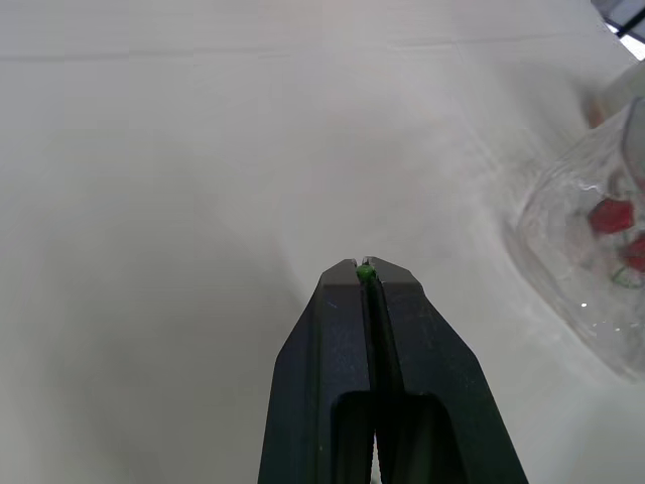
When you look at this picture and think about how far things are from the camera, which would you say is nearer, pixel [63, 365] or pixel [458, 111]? pixel [63, 365]
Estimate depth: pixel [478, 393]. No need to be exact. 60 mm
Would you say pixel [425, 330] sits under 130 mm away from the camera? yes
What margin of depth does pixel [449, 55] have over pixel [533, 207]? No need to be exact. 49 mm
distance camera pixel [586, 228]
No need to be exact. 295 mm
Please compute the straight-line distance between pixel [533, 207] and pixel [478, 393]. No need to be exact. 255 mm
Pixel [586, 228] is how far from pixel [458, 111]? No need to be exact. 130 mm
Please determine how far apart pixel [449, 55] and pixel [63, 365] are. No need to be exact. 337 mm
